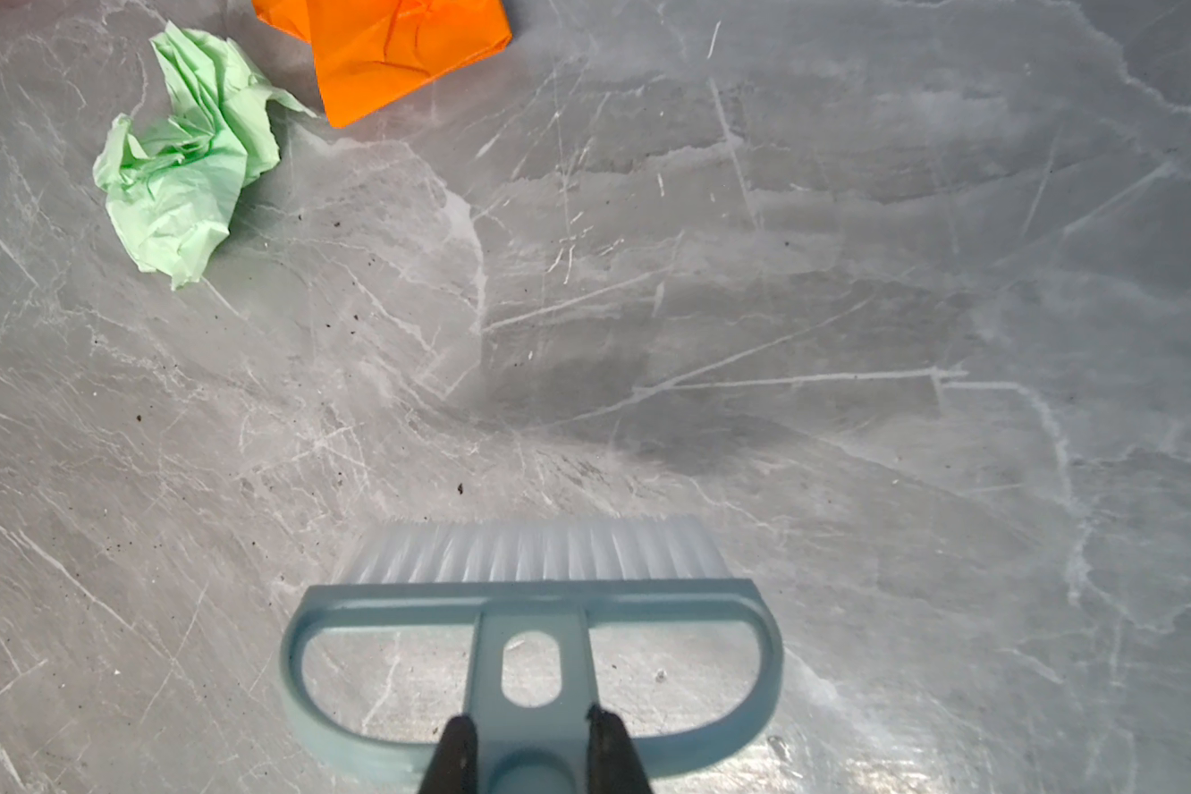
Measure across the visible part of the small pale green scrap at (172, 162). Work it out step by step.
Actual size ≈ 8.9 cm
Endpoints: (120, 239), (246, 56)
Apparent size = sqrt((246 - 120)^2 + (239 - 56)^2) = 222 px
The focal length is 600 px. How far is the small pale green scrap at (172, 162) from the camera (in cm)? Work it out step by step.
Distance = focal length * actual size / apparent size = 600 * 8.9 / 222 = 24.1 cm
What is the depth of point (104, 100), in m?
0.289
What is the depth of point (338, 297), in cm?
24.7
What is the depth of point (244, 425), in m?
0.260
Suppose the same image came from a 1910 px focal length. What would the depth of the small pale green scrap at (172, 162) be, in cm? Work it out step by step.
Distance = focal length * actual size / apparent size = 1910 * 8.9 / 222 = 76.6 cm
